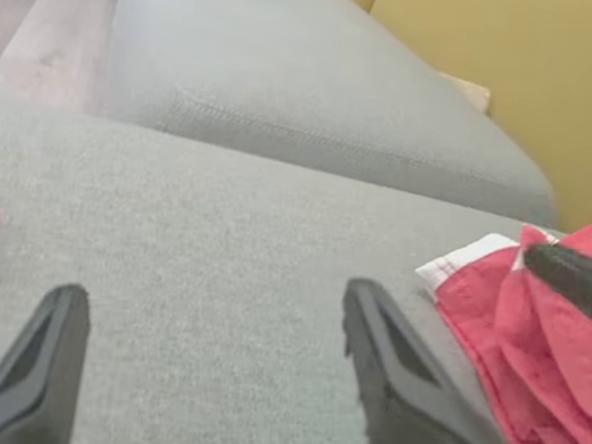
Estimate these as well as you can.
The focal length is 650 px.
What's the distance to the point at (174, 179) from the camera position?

40.6 cm

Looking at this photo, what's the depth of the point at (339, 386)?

29.0 cm

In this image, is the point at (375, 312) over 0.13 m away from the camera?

no

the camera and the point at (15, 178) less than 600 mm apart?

yes

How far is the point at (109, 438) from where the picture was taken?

22.3 cm

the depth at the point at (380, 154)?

76.7 cm

